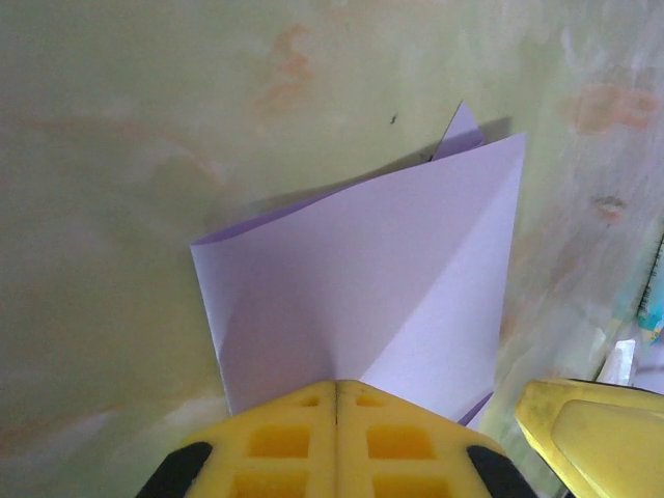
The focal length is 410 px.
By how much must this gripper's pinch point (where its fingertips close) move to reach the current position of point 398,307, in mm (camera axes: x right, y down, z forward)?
(16, -15, 7)

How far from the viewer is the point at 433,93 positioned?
9.0 cm

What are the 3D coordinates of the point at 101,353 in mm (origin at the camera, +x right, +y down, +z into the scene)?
(-32, 15, 56)

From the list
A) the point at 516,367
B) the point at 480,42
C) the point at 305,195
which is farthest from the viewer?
the point at 516,367

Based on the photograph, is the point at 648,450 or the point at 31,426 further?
the point at 648,450

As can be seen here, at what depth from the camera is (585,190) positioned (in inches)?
7.06

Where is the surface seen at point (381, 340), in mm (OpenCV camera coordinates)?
(12, 23, 101)

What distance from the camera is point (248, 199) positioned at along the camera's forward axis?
6.6 centimetres

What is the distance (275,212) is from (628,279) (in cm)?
33.6

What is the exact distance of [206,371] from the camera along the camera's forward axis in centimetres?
6.9

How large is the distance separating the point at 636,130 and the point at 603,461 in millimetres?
173

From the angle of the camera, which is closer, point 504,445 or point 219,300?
point 219,300

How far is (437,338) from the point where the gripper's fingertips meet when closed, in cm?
4.0

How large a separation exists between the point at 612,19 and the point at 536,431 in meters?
0.155

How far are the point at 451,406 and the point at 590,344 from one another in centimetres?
19.3

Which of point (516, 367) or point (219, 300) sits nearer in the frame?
point (219, 300)

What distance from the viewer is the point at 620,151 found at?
0.662 feet

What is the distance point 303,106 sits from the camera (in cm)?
6.8

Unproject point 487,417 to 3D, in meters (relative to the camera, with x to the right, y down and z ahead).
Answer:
(0.066, 0.072, 0.173)

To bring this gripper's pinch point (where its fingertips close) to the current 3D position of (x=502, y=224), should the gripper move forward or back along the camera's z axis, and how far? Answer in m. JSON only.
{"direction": "forward", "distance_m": 0.034}

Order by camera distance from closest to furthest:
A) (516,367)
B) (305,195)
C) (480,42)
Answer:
(305,195) < (480,42) < (516,367)

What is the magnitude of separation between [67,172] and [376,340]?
7.3cm

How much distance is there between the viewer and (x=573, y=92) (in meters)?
0.142

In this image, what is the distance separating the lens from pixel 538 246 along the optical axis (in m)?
0.159

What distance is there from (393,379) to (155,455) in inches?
2.48

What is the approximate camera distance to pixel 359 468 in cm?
5.8

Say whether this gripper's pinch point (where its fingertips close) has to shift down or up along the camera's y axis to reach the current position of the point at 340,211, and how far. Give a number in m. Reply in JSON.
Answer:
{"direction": "up", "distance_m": 0.037}
